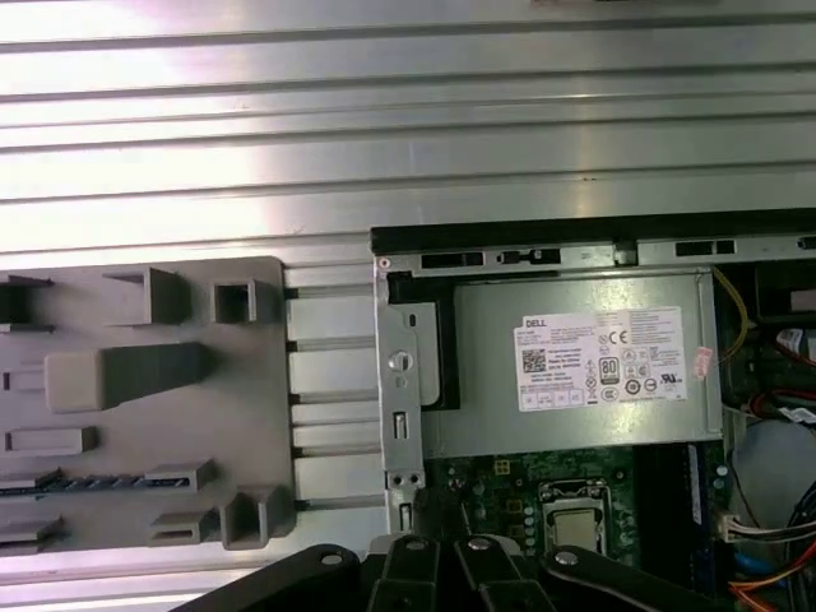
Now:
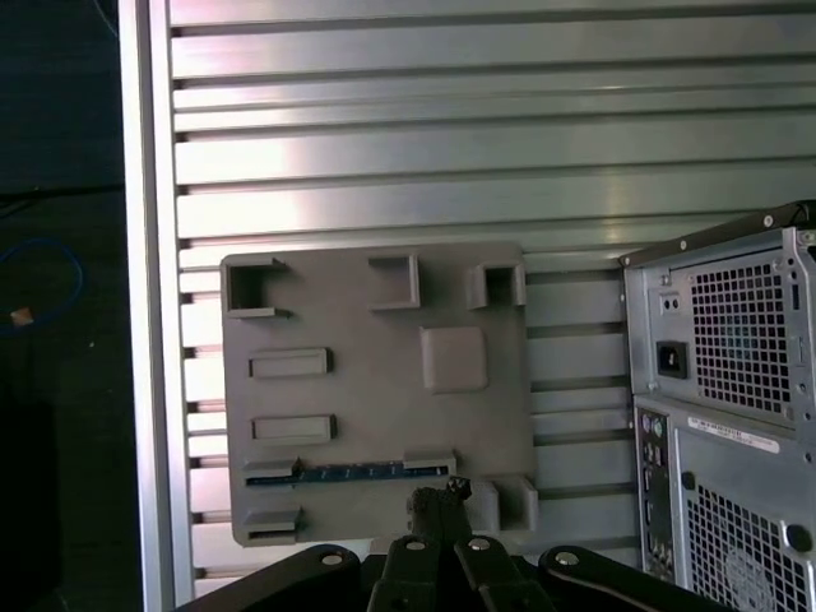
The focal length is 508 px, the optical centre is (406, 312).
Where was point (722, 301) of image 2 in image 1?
hidden
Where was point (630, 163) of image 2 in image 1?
[396, 179]
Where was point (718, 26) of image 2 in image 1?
[486, 43]
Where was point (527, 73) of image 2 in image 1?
[294, 91]
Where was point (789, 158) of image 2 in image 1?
[557, 174]
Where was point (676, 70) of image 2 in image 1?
[444, 87]
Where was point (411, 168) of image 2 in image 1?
[177, 186]
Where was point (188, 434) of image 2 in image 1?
out of view
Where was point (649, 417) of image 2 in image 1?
hidden
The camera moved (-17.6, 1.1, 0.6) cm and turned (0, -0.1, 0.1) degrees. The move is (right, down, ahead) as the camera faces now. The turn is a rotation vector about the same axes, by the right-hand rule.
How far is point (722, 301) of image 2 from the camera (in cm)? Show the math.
Match in image 1: hidden, so can't triangulate
Depth: about 28.4 cm
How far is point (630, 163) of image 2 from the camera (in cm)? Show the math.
Match in image 1: (396, 179)
Lens distortion: small
With the camera's turn undone = (396, 179) rotated by (0, 0.1, -0.1) degrees = (397, 179)
Shift in x = 397 - 630 = -233 px
Pixels from centre = 397 - 406 = -9 px
Depth = (focal length * move right - pixels from centre * move ahead) / shift = (508 * (-17.6) - (-9) * 0.6) / (-233) = (-8940.8 - (-5.4)) / (-233) = -8935.4 / (-233) = 38.3 cm
